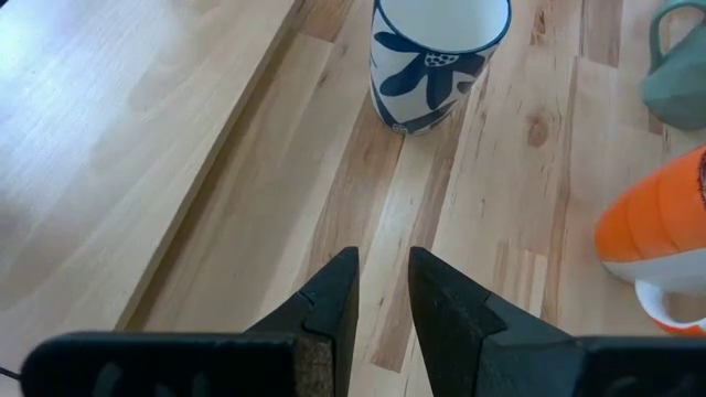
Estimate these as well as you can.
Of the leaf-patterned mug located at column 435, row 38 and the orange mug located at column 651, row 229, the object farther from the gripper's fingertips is the orange mug.
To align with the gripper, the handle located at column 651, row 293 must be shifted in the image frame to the left.
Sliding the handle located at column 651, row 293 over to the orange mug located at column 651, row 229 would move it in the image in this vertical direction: up.
